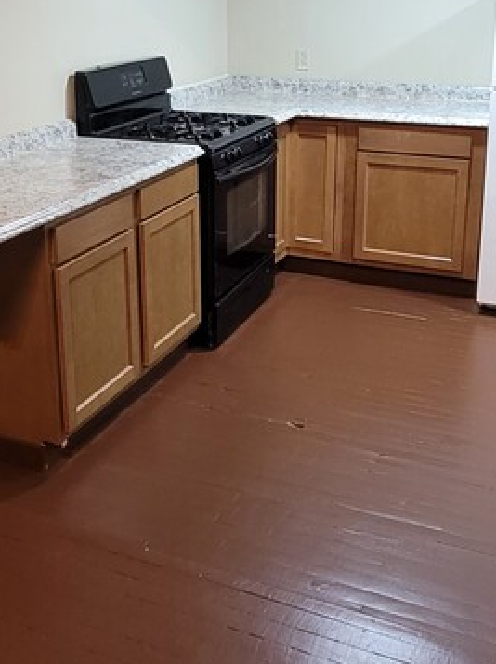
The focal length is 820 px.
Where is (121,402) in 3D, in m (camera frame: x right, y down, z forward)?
(-0.50, 0.26, 3.22)

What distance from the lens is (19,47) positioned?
3.12 m

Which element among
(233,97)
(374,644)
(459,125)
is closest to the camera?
(374,644)

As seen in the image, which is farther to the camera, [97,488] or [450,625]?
[97,488]

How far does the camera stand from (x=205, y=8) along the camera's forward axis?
4.54 metres

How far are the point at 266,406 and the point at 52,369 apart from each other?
94 centimetres

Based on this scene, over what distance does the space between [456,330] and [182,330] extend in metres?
1.37

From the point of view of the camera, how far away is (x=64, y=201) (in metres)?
2.51

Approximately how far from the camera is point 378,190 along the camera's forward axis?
425cm

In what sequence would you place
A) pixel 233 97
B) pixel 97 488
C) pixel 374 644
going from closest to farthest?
pixel 374 644
pixel 97 488
pixel 233 97

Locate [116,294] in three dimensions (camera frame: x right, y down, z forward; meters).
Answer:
(-0.48, -0.15, 2.95)

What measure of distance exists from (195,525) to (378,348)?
5.01ft

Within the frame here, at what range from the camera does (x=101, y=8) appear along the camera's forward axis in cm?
359

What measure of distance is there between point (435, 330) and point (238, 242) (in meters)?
1.04

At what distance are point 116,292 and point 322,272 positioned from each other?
1.96 m

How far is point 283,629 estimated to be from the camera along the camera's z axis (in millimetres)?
2127

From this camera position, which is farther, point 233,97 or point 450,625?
point 233,97

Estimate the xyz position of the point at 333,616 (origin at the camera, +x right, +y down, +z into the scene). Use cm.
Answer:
(21, 69, 219)

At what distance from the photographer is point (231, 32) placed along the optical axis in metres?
4.85

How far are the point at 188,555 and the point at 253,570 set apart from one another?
7.6 inches

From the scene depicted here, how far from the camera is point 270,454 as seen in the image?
2951mm

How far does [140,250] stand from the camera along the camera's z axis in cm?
303
